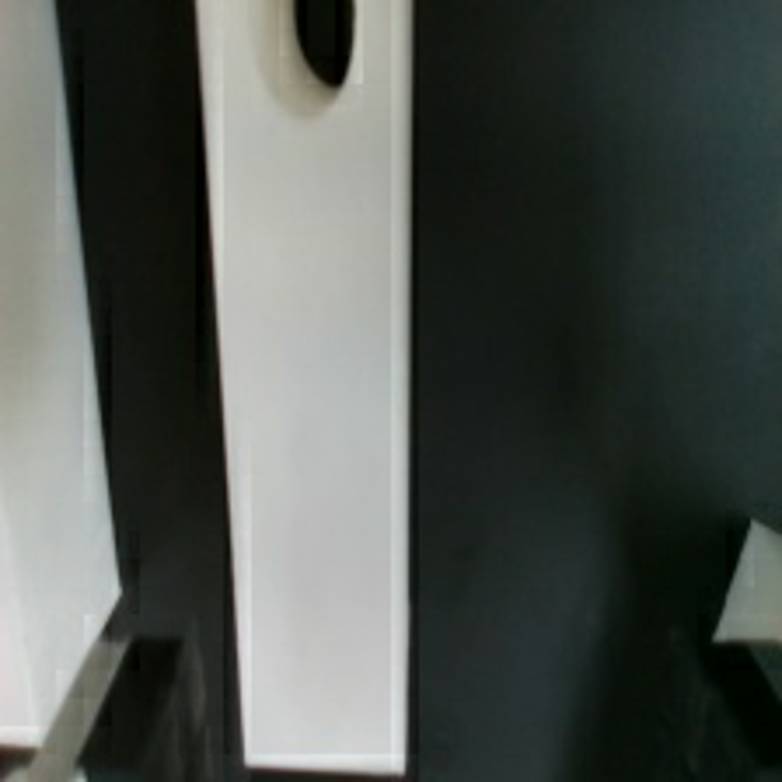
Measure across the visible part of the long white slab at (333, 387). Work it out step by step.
Physical size ~ 3.1 cm
Edge pixels: (221, 387), (406, 387)
Apparent size = 406 - 221 = 185 px
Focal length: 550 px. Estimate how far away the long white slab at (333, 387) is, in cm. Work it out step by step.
Depth = focal length * physical size / apparent size = 550 * 3.1 / 185 = 9.2 cm
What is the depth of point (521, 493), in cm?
12.5
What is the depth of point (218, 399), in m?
0.124
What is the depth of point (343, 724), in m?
0.103
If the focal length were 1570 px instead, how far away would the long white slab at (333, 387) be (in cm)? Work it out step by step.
Depth = focal length * physical size / apparent size = 1570 * 3.1 / 185 = 26.3 cm
